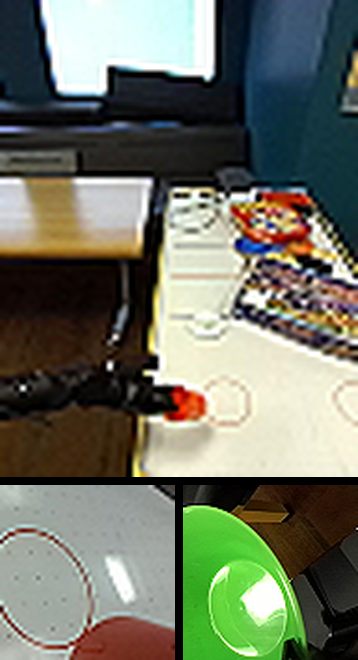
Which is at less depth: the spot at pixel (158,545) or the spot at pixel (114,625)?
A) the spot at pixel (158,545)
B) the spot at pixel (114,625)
B)
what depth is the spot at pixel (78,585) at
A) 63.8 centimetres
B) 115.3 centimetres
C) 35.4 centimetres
C)
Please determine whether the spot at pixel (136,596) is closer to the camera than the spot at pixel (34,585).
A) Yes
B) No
B)
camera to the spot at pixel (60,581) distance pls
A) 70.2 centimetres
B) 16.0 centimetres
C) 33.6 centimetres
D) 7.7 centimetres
C)
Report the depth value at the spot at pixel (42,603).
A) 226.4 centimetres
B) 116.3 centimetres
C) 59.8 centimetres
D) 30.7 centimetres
D)
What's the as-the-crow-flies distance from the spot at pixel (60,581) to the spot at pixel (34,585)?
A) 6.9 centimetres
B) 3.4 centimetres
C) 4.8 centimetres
B)
